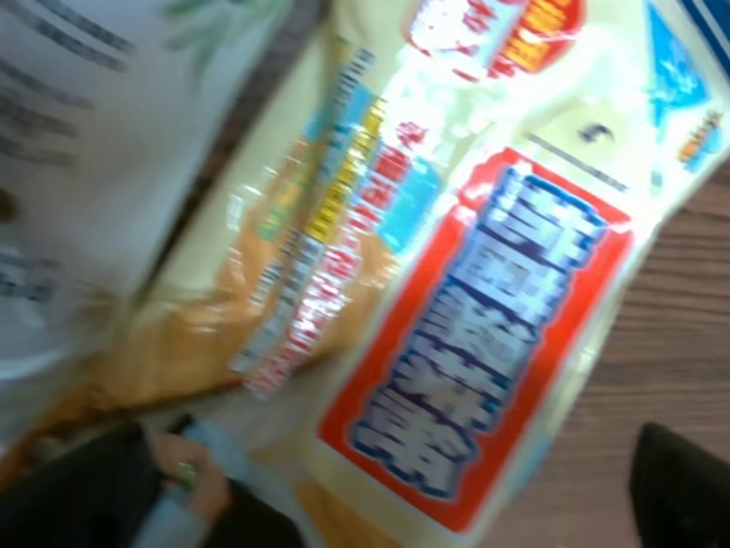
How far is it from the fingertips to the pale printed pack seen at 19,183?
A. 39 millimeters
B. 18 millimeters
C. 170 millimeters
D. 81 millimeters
D
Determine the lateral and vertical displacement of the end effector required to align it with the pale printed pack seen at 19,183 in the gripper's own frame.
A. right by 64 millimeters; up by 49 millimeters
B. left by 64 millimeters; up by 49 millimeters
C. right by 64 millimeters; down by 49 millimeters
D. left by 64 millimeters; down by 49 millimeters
B
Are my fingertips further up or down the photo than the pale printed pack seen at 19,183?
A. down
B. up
A
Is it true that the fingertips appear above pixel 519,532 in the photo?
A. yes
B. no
A
